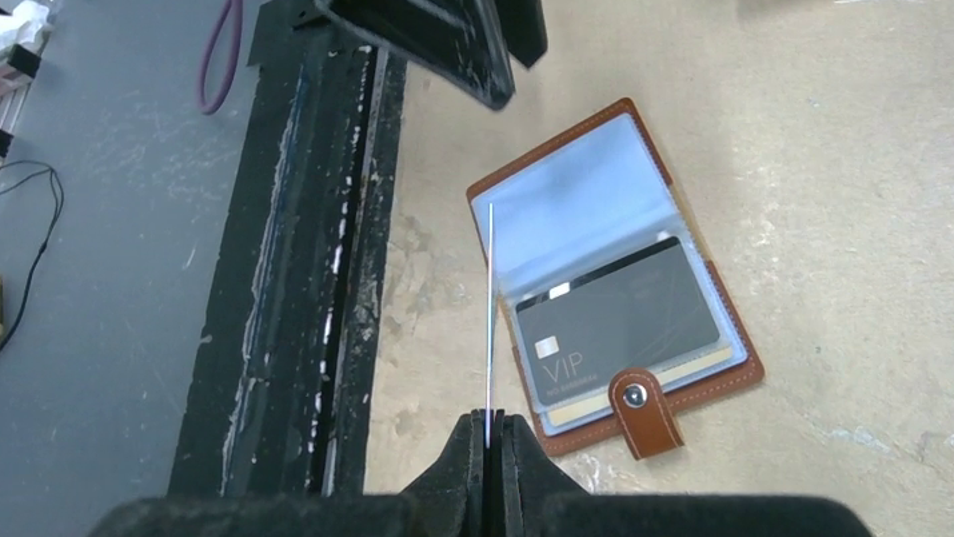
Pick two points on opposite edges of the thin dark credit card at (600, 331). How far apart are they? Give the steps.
Physical size ≈ 8.5 cm
Endpoints: (528, 363), (699, 289)
Size in pixels = sqrt((699 - 528)^2 + (363 - 289)^2) = 186 px
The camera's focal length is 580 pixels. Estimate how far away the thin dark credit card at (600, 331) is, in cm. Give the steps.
Distance from the camera = focal length * physical size / size in pixels = 580 * 8.5 / 186 = 26.5 cm
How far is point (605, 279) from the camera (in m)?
0.27
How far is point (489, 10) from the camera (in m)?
0.22
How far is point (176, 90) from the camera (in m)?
0.52
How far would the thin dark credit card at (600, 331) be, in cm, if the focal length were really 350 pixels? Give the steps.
Distance from the camera = focal length * physical size / size in pixels = 350 * 8.5 / 186 = 16.0 cm
